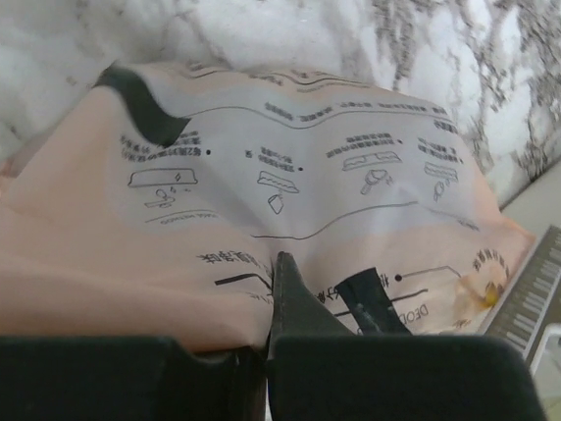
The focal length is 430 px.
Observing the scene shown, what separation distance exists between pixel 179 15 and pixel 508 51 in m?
0.207

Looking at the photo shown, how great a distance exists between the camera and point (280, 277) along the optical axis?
0.377 feet

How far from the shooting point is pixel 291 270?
0.122m

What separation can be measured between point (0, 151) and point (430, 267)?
0.199m

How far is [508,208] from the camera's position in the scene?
0.349m

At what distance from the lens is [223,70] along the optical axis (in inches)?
8.30

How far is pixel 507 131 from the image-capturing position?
0.307 meters

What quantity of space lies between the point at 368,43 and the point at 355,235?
0.120m

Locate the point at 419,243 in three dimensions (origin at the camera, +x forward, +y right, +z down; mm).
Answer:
(176, 58, 14)

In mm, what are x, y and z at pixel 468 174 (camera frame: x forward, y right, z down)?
(200, 90, -17)

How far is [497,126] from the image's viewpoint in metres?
0.301

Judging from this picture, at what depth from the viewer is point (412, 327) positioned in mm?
167

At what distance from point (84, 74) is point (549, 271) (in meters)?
0.227

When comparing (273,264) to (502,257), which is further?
(502,257)

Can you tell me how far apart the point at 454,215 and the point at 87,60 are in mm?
178

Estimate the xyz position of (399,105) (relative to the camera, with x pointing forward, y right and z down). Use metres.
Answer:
(0.200, 0.057, -0.050)

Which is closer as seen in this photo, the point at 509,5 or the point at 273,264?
the point at 273,264

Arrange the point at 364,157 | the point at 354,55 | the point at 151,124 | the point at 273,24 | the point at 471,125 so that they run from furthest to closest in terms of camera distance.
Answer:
the point at 471,125 → the point at 354,55 → the point at 273,24 → the point at 364,157 → the point at 151,124

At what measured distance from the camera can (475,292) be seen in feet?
0.582

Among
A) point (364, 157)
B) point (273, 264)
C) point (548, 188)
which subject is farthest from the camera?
point (548, 188)

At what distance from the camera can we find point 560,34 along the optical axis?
27.3 cm

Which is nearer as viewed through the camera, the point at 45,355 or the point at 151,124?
the point at 45,355

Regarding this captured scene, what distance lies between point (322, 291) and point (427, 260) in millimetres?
49
